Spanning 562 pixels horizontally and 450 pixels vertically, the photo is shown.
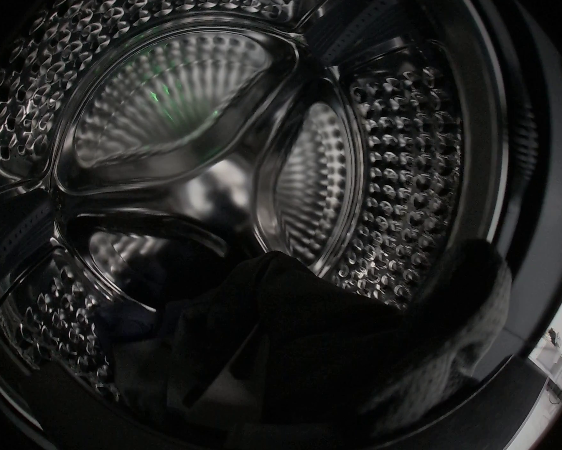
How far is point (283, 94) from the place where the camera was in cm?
16.7

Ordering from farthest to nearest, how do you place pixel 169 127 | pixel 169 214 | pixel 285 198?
pixel 285 198, pixel 169 214, pixel 169 127

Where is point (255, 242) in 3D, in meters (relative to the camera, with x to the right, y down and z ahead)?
(-0.033, 0.022, 0.209)

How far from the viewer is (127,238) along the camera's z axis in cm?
15.6

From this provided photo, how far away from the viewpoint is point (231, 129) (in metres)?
0.16

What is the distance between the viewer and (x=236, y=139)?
163 millimetres

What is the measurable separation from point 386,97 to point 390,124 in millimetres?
32

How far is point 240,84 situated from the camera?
14.8 centimetres

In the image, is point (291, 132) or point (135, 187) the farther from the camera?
point (291, 132)

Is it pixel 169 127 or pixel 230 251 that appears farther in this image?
pixel 230 251

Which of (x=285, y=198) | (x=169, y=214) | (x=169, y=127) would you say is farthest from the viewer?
(x=285, y=198)

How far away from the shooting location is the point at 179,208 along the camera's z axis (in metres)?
0.17

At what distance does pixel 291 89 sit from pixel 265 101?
3.9 centimetres

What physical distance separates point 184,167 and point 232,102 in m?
0.09

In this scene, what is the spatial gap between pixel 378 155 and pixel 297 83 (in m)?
0.14

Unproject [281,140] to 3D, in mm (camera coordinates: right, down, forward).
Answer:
(1, -102, 187)

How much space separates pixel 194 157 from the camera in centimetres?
15.5

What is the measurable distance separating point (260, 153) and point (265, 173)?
2.4 cm

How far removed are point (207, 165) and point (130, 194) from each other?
9.5cm

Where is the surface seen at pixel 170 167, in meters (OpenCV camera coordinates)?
(-0.116, -0.061, 0.150)

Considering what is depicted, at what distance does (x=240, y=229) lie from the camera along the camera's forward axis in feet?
0.66

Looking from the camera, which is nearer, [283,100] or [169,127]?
[169,127]

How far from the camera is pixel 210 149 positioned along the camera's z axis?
0.16 m
